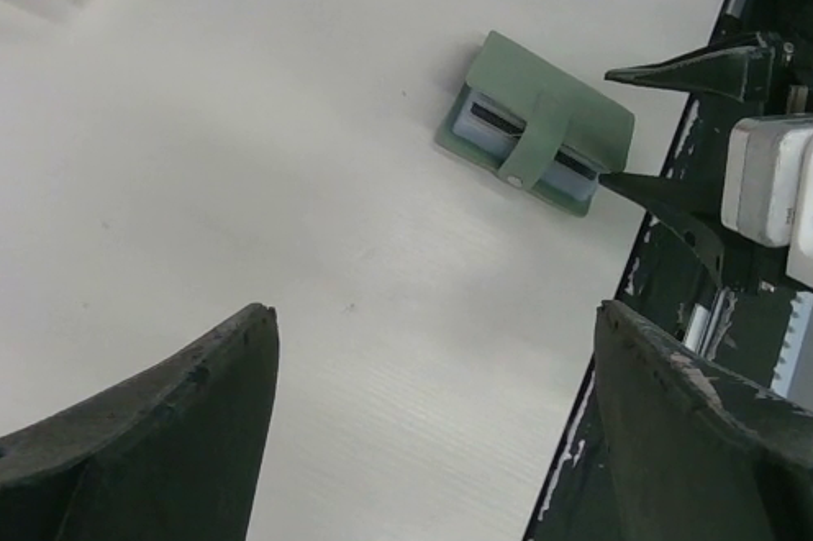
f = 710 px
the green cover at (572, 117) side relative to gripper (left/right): Right.
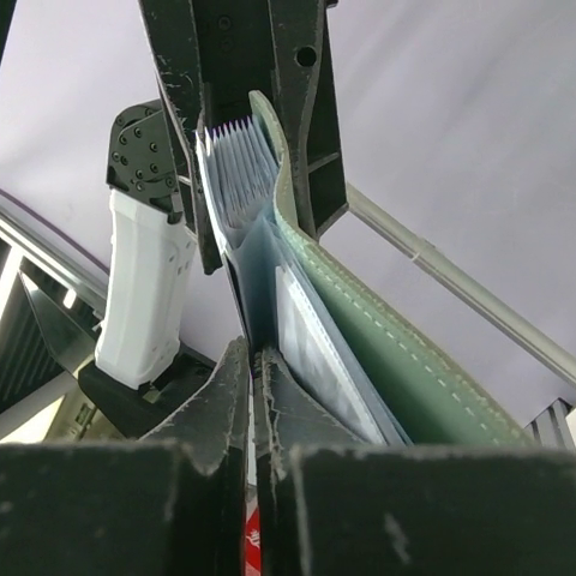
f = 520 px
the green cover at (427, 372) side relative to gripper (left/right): Right.
